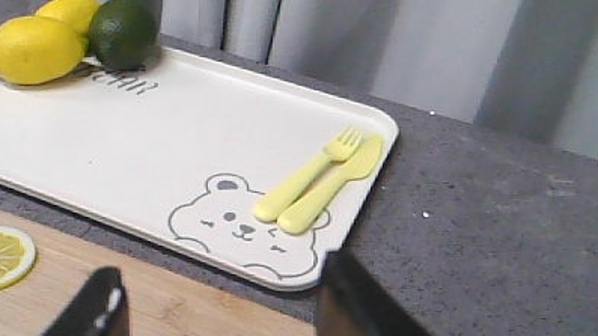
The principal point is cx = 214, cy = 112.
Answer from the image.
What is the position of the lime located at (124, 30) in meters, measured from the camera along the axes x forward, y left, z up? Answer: [0.702, 0.087, 0.077]
